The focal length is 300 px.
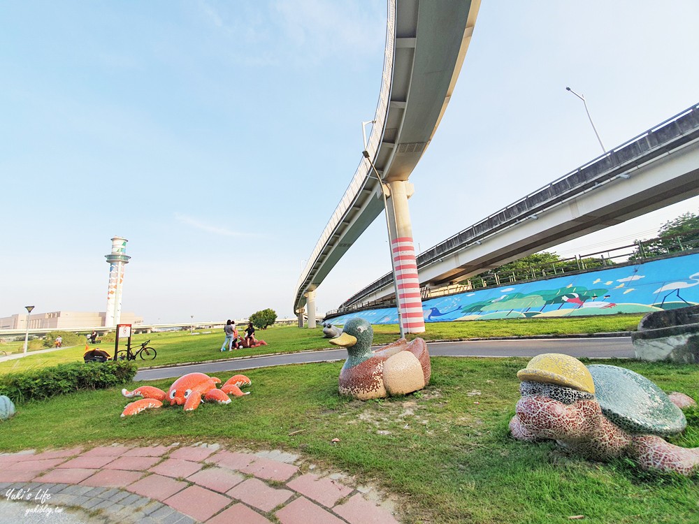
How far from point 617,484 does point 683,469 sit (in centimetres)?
45

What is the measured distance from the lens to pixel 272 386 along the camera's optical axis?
605 centimetres

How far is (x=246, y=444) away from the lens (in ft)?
10.7

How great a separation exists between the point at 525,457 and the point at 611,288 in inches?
641

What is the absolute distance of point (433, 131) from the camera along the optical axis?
1255 cm

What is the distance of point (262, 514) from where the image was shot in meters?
2.02

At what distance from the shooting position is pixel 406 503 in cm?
202

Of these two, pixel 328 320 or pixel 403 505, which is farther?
pixel 328 320

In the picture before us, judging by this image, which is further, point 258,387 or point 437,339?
point 437,339

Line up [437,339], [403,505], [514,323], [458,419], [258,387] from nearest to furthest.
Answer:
[403,505]
[458,419]
[258,387]
[437,339]
[514,323]

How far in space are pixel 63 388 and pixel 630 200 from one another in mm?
21800

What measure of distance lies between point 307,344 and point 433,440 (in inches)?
460

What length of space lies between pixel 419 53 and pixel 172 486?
11.0 metres

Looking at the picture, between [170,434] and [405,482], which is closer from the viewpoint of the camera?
[405,482]

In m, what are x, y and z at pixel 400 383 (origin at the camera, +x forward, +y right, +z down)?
(4.57, 0.77, 1.85)

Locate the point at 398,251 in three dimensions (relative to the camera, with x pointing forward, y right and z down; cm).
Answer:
(1468, 237, -49)

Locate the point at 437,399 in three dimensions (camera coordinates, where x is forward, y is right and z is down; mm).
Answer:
(4336, 1272, 1986)

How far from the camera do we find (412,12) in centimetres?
817

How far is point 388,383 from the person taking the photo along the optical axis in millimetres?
4555

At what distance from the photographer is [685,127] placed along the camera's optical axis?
11680mm

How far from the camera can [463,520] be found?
1.78m

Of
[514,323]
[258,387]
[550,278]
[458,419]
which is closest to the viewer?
[458,419]

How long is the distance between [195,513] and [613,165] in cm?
1894
